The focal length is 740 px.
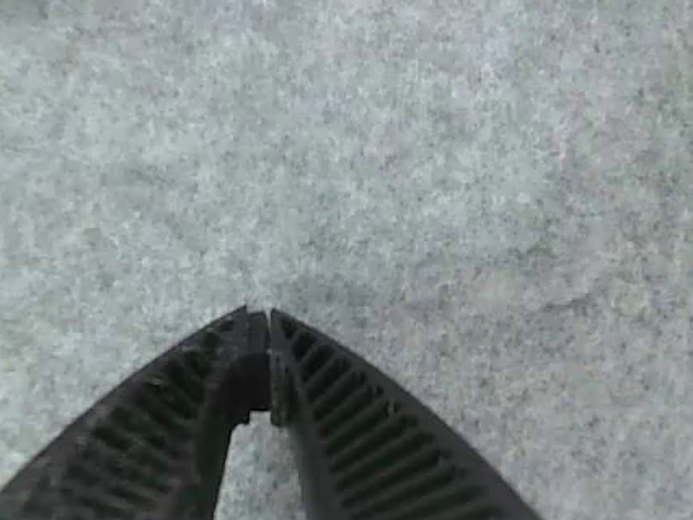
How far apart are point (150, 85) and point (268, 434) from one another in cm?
7.0

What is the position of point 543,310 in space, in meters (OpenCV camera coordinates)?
(0.039, 0.010, 0.148)

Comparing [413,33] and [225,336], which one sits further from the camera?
[413,33]

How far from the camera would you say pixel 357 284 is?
0.469 feet

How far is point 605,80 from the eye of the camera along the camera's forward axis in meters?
0.152

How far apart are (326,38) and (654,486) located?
10.9 cm

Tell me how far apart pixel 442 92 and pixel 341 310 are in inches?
1.87

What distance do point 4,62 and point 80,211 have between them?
0.031 meters

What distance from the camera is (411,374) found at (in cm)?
14.4

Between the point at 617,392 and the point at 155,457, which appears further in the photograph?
the point at 617,392

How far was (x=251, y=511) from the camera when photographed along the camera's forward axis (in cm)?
13.9

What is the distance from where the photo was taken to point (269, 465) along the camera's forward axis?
0.140 metres

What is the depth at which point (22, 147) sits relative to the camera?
0.135 metres

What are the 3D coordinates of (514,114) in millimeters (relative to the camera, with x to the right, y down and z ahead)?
(33, -29, 149)

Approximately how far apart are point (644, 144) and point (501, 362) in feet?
0.175

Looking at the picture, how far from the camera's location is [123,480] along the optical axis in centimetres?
9.0

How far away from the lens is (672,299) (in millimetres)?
153

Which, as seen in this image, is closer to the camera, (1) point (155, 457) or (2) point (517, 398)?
(1) point (155, 457)

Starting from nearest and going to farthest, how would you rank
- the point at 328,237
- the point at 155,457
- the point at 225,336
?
the point at 155,457 < the point at 225,336 < the point at 328,237

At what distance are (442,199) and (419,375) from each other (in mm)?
34

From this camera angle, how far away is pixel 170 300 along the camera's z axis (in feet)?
0.453

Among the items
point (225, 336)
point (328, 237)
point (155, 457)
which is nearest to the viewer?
point (155, 457)

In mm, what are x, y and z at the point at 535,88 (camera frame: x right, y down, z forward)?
(38, -34, 150)
